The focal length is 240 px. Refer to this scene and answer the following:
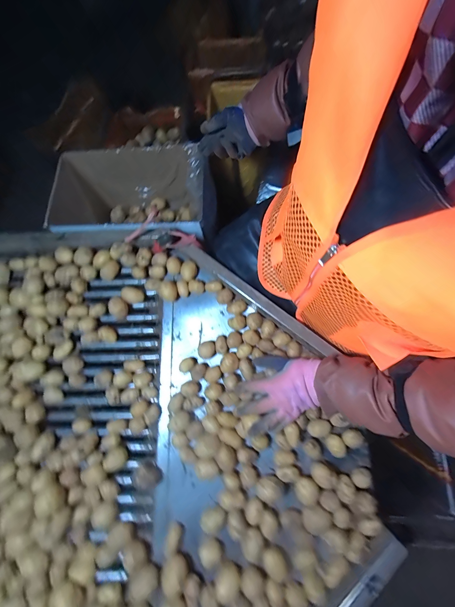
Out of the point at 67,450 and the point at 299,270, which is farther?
the point at 67,450

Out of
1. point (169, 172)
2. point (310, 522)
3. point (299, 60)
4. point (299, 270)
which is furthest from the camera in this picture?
point (169, 172)

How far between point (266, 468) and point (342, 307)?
39.0 centimetres

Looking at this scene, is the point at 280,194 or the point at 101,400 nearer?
the point at 280,194

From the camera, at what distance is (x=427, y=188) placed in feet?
0.48

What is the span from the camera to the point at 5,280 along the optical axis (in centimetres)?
60.6

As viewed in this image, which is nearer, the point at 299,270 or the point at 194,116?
the point at 299,270

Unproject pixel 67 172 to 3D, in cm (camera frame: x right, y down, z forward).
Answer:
(-42.2, -34.7, 62.7)

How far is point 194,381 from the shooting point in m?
0.51

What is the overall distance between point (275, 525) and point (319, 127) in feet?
1.99

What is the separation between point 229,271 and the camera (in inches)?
20.75

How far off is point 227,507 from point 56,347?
491mm

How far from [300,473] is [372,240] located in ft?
1.54

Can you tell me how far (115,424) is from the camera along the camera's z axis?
503 mm

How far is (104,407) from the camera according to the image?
1.742 ft

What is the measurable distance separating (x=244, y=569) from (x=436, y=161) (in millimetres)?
660

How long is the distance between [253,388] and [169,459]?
0.770 ft

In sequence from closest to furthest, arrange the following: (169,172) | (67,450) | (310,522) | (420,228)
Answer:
(420,228), (310,522), (67,450), (169,172)

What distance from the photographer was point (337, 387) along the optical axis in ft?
1.20

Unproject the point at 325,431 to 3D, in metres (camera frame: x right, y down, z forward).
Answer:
(0.192, 0.250, 0.464)

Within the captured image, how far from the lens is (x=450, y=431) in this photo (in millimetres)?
257

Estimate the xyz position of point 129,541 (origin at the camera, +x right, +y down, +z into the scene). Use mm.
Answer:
(-185, 450, 448)

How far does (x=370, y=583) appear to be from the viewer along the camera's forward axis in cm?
38.9
